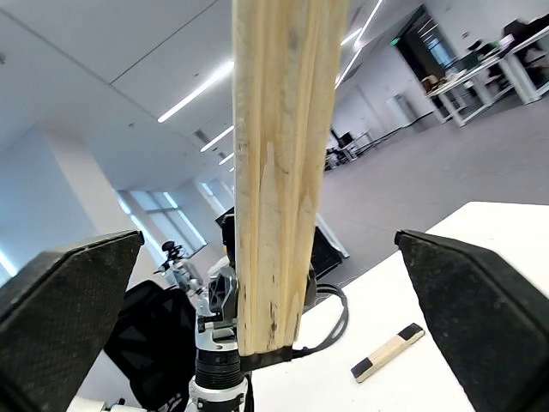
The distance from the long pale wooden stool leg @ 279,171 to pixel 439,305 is 9 centimetres.
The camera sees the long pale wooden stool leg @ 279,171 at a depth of 13 centimetres.
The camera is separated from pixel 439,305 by 7 centimetres.
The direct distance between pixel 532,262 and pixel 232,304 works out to 50 centimetres.
